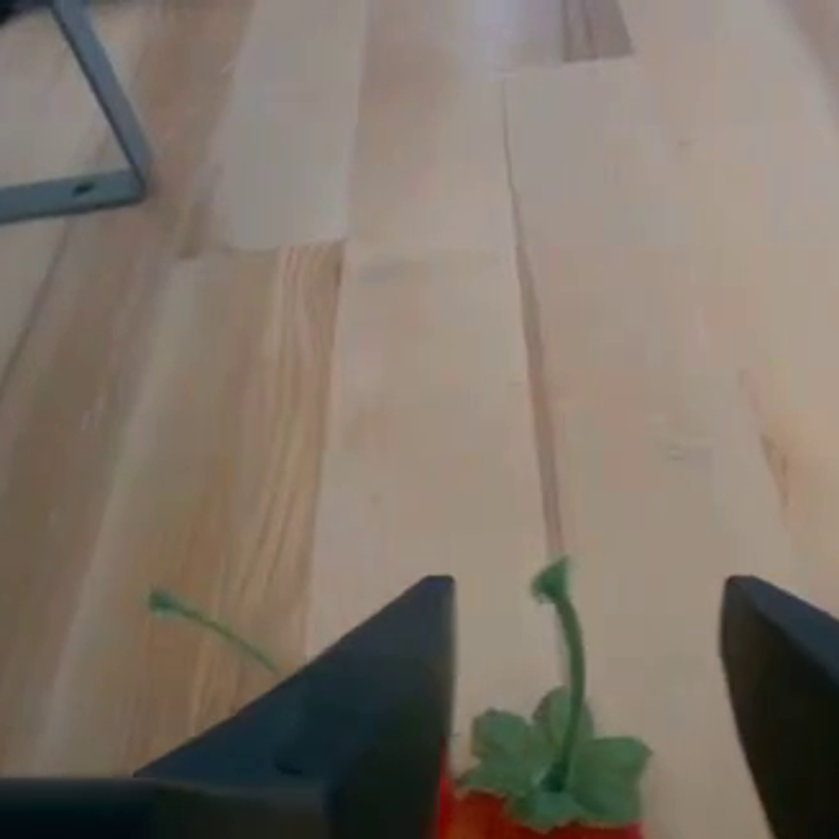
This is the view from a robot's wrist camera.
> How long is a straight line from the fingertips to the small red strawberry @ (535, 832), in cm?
Looks like 3.0 centimetres.
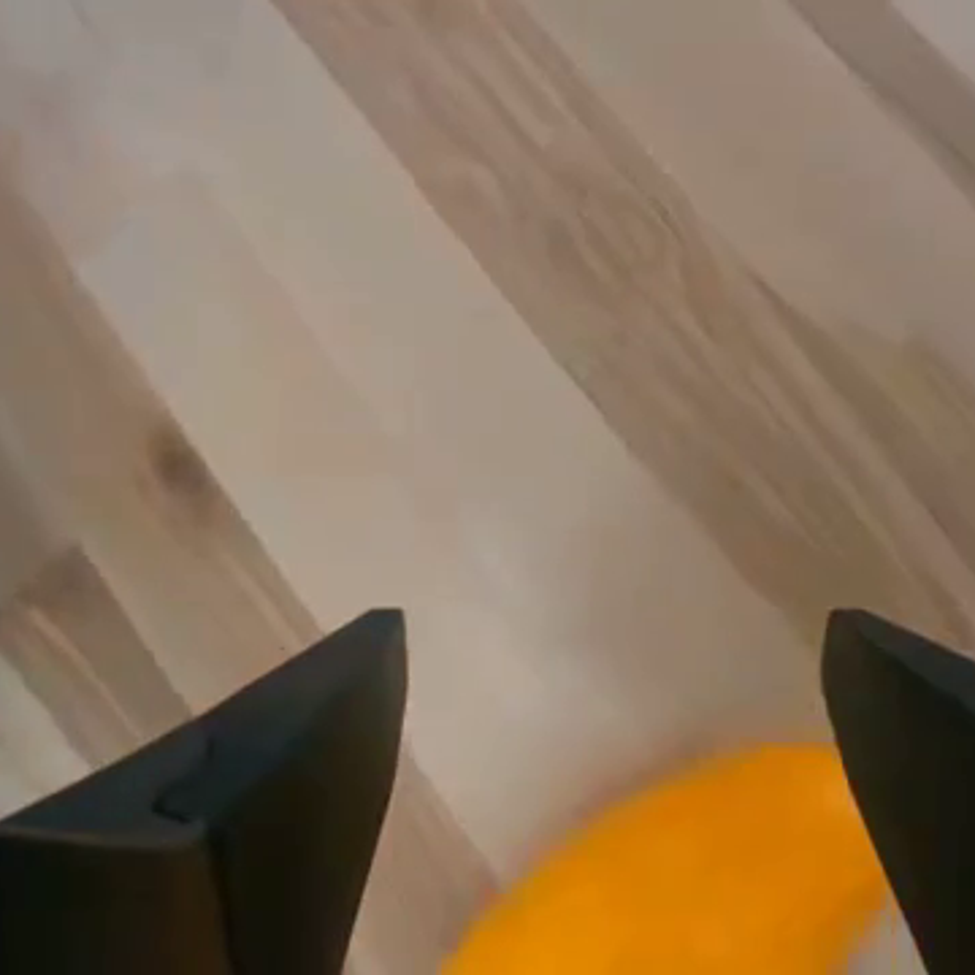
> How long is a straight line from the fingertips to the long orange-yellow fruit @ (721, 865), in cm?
Looks like 6.7 centimetres.
